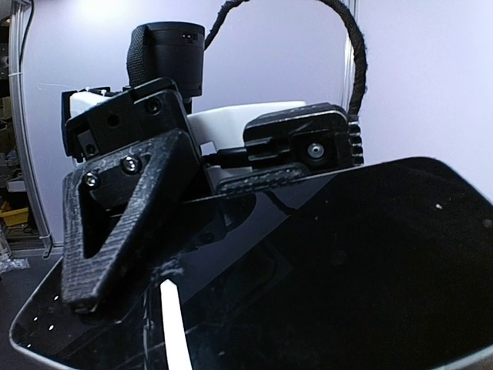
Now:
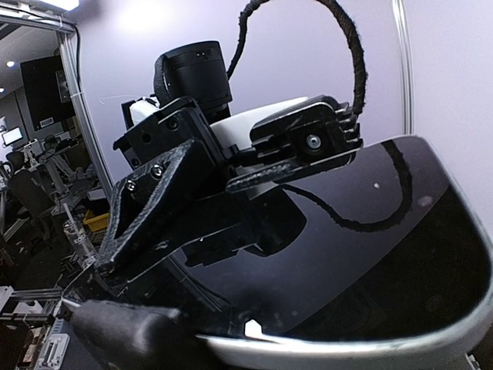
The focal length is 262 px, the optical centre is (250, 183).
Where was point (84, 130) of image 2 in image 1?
[15, 114]
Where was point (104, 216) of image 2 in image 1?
[22, 211]
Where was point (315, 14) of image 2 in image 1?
[270, 40]
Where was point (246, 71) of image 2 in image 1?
hidden
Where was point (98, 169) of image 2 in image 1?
[23, 159]
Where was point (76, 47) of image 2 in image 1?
[27, 22]
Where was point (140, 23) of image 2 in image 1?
[97, 12]
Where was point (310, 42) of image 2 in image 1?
[258, 66]
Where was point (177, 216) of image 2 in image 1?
moved
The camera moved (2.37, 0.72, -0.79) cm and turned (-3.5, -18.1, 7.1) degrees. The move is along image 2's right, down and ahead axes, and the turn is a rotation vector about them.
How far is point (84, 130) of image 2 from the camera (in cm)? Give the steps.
Same point in image 1: (15, 114)
Lens distortion: too large to triangulate
Depth ≈ 64.8 cm
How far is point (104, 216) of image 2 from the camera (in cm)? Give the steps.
Same point in image 1: (22, 211)
Lens distortion: too large to triangulate
Depth ≈ 92.1 cm
